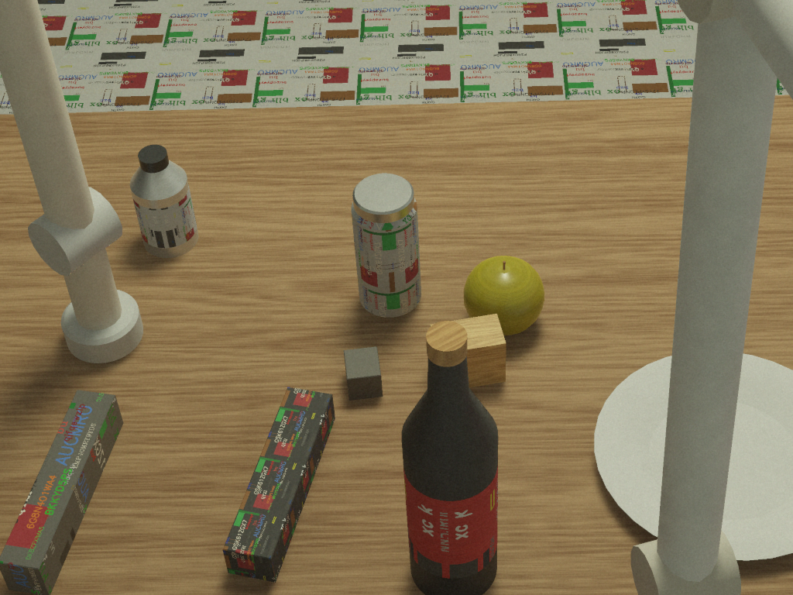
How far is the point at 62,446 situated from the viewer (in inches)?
51.91

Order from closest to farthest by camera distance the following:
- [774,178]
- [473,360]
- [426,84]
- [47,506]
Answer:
[47,506], [473,360], [774,178], [426,84]

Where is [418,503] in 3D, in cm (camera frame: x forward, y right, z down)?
(114.8, 1.8, 16.5)

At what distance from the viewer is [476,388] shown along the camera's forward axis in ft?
4.60

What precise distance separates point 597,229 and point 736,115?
77.9 cm

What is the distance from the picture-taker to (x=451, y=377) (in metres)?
1.06

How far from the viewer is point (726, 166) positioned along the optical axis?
79.2 cm

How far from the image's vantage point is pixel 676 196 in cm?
157.8

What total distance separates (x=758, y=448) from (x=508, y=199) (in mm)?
414

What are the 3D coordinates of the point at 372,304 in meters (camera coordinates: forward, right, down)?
(1.458, -0.025, 0.007)

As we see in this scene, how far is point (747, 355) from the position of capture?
1.39 m

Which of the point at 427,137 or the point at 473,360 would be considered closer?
the point at 473,360

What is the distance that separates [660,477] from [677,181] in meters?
0.41

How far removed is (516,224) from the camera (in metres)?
1.56

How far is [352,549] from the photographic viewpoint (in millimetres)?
1279

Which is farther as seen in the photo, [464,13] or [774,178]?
[464,13]

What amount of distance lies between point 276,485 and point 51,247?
0.31 metres
